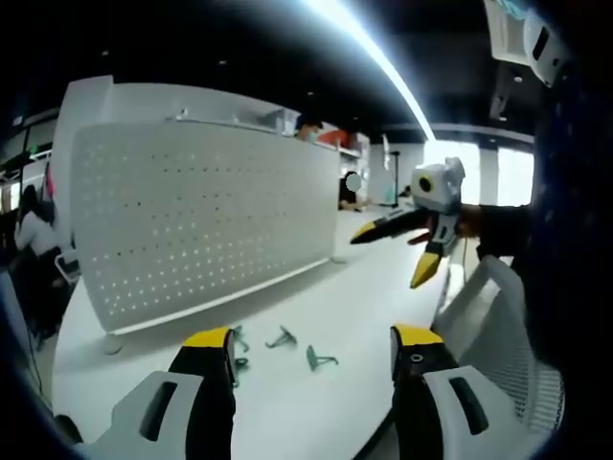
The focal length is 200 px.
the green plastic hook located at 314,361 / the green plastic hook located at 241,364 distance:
0.107m
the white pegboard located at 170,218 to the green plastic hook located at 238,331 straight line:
0.233m
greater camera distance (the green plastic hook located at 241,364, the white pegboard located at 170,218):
The white pegboard
